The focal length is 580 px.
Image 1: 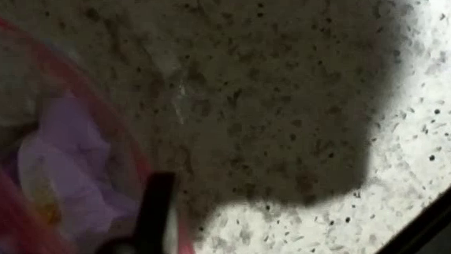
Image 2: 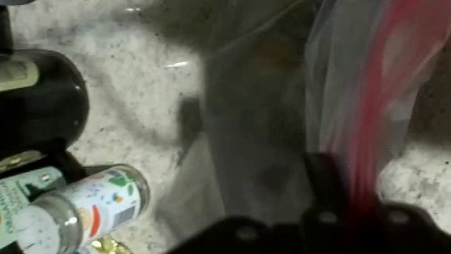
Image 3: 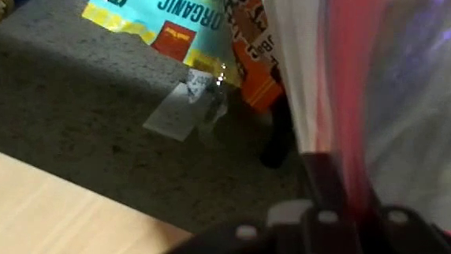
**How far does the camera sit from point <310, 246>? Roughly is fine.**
4 inches

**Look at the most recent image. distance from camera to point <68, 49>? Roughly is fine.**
38 inches

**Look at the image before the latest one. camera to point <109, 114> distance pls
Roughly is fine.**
18 inches

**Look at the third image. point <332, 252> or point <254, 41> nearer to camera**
point <332, 252>

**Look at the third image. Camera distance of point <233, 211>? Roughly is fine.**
29 inches

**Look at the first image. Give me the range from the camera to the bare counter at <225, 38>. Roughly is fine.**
9 inches

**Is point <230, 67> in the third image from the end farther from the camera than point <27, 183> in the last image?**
no

